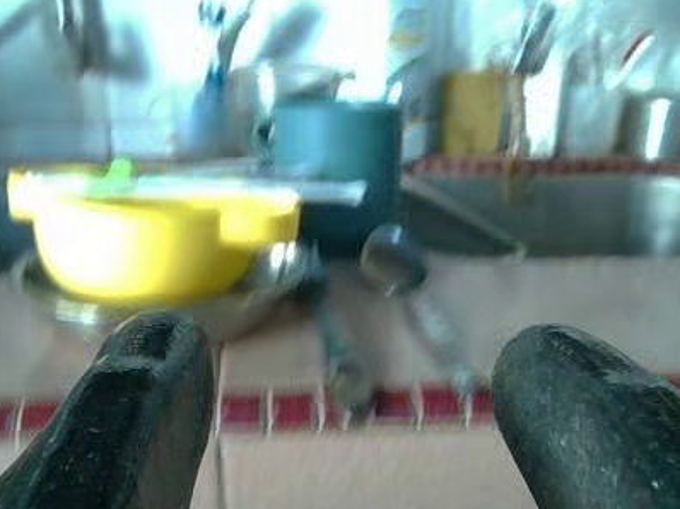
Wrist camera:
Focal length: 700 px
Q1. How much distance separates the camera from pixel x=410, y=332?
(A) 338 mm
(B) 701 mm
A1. A

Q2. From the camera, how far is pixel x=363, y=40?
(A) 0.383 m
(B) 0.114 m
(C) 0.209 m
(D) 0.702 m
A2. D

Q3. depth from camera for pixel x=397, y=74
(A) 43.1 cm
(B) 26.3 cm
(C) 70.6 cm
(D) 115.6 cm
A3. C

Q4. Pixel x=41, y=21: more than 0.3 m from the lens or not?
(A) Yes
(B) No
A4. A

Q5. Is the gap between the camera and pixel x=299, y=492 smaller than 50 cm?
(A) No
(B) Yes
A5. B

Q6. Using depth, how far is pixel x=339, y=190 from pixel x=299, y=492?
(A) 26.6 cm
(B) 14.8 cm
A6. B

